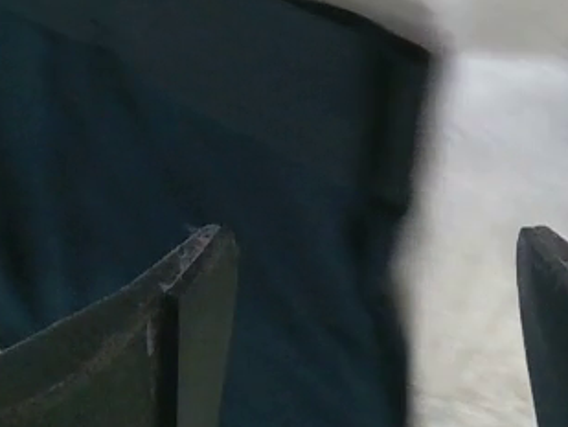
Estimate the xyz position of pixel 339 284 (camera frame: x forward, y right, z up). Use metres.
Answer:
(0.225, 0.016, -0.020)

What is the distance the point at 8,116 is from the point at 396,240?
138 mm

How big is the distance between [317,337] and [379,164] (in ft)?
0.25

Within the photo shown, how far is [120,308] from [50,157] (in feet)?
0.56

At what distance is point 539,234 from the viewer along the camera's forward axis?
0.13m

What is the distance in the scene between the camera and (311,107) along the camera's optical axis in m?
0.18

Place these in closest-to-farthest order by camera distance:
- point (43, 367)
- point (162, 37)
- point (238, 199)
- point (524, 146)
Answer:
point (43, 367)
point (524, 146)
point (162, 37)
point (238, 199)

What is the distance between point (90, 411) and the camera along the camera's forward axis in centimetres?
8.0

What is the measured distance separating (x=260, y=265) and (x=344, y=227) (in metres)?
0.04

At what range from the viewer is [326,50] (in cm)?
17.1

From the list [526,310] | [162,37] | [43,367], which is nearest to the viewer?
[43,367]

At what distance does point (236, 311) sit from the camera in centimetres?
26.2

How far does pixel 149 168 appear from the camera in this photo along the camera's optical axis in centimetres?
24.2

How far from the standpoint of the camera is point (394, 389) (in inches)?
9.36

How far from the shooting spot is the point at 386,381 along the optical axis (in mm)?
237

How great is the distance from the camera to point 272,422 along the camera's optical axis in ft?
0.94

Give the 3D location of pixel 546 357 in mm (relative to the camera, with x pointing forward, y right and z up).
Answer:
(119, 40, -22)

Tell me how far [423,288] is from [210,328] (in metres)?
0.09

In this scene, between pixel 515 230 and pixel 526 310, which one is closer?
pixel 526 310

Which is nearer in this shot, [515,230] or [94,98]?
[515,230]

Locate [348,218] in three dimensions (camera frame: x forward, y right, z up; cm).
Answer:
(20.3, 1.7, -0.1)

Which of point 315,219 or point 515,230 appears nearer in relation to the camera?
point 515,230

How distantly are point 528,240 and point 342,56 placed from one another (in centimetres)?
6.0
